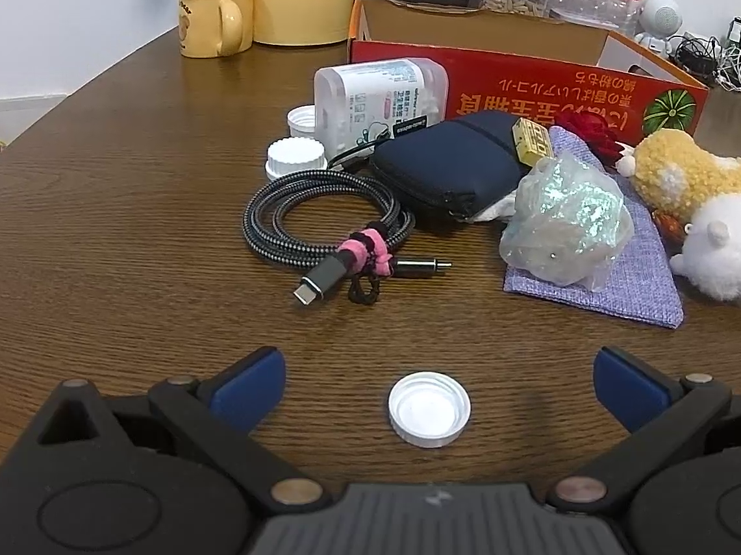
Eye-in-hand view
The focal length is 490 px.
the white bottle cap @ x=430, y=407 z-depth - 0.17 meters
the white bottle cap @ x=430, y=407 grip opening - 0.03 meters
the navy pouch camera depth - 0.26 meters
est. distance the white bottle cap @ x=430, y=407 to the cardboard box @ x=532, y=67 - 0.28 meters
